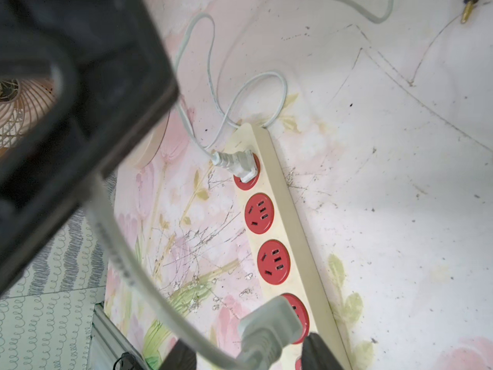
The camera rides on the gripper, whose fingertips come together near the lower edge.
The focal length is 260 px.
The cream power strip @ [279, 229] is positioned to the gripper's right.
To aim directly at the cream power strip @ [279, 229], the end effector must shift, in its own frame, down.
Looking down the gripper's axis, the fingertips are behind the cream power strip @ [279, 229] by 13.7 centimetres.
